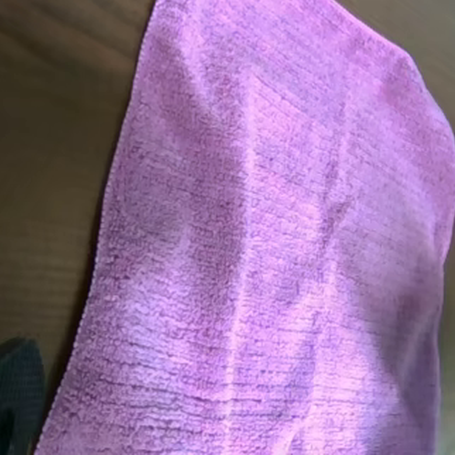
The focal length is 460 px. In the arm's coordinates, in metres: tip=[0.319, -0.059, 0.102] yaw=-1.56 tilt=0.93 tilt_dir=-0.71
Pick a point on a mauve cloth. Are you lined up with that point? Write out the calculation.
Mauve cloth: at (256, 342)
Going straight down, the gripper lands at: (52, 325)
Error right in the picture: about 0.108 m
Error up in the picture: about -0.014 m
Picture right, in the arm's axes = (cos(yaw), sin(yaw)) = (cos(-1.56), sin(-1.56)) = (0.011, -1.000)
Picture up, in the arm's axes = (-sin(yaw), cos(yaw)) = (1.000, 0.011)
Move = error right * picture right + error up * picture up = 0.108 * (0.011, -1.000) + (-0.014) * (1.000, 0.011) = (-0.013, -0.108) m
Target = tip + move = (0.319, -0.059) + (-0.013, -0.108) = (0.306, -0.167) m
Length of the move = sqrt((-0.013)^2 + (-0.108)^2) = 0.109 m
Lined up (within 0.02 m)? 0.109 >= 0.02, so no
